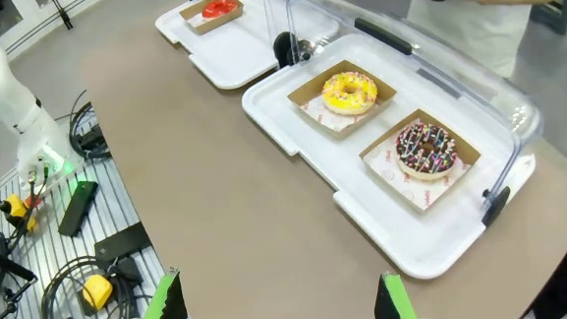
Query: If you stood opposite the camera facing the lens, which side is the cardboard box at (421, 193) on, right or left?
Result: left
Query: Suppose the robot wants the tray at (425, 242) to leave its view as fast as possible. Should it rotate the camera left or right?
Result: left
